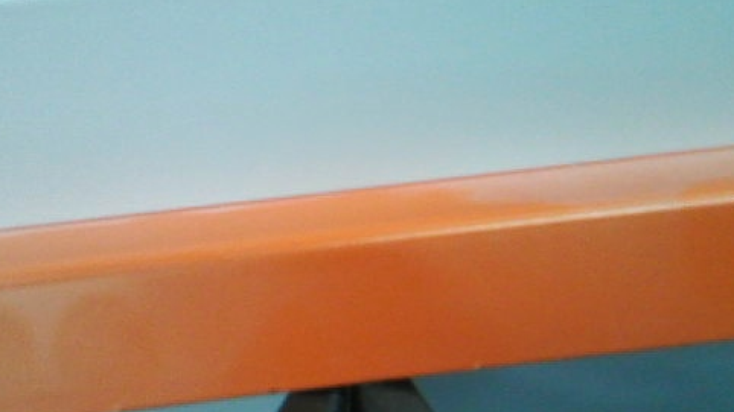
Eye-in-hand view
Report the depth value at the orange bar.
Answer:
4.1 in.
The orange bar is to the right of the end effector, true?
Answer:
Nope.
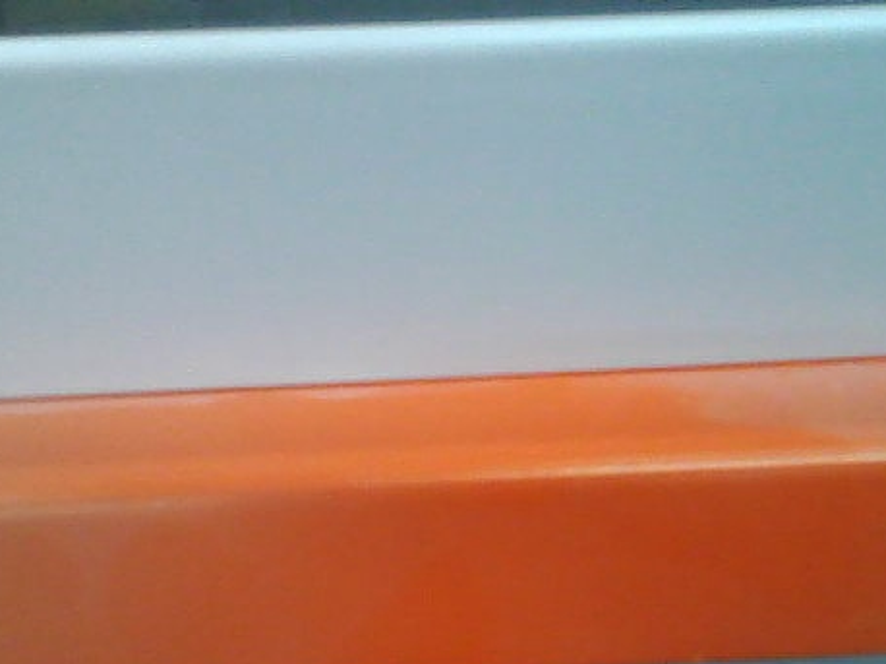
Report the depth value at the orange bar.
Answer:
3.5 in.
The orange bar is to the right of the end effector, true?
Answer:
Nope.
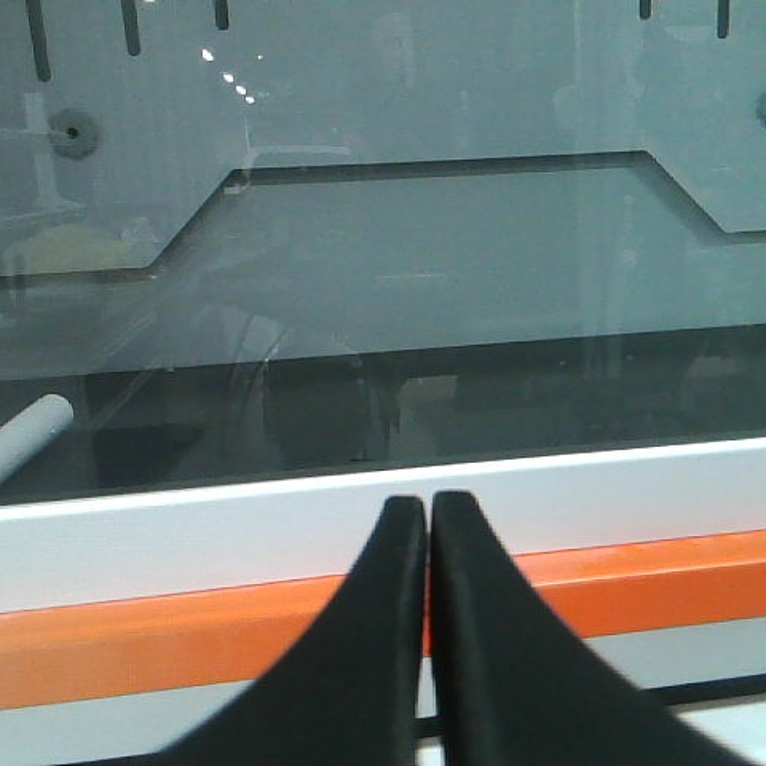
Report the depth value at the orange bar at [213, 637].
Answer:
10.3 in.
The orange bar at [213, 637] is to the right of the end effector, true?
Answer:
Nope.
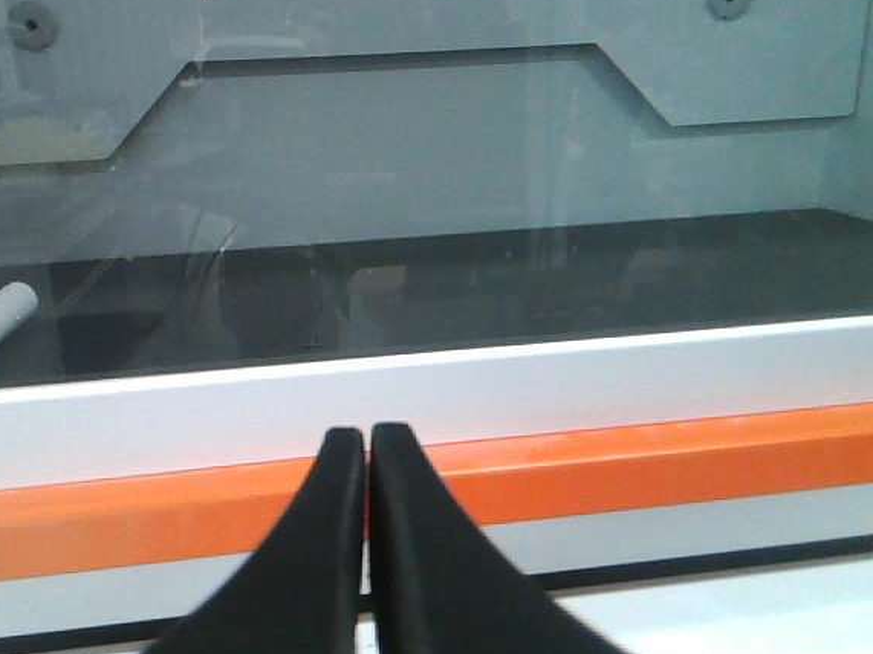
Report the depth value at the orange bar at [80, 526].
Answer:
10.1 in.
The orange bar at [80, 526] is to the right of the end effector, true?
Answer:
Nope.
